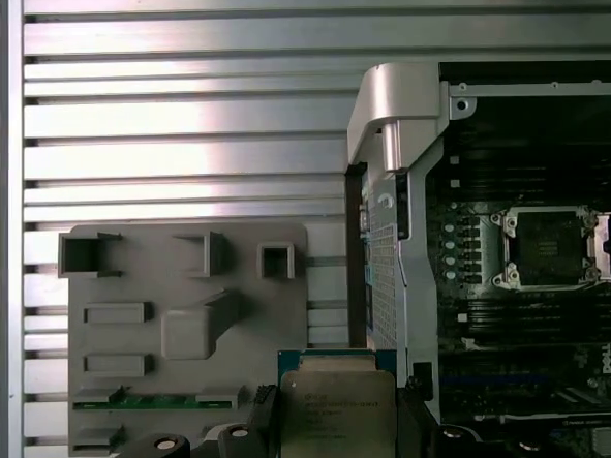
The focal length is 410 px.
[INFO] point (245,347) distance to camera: 0.372 meters
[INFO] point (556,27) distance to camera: 0.393 meters
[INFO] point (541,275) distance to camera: 0.358 meters
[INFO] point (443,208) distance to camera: 0.363 meters
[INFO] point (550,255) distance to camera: 0.358 meters
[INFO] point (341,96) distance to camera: 0.390 meters
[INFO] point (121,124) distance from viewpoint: 0.392 meters
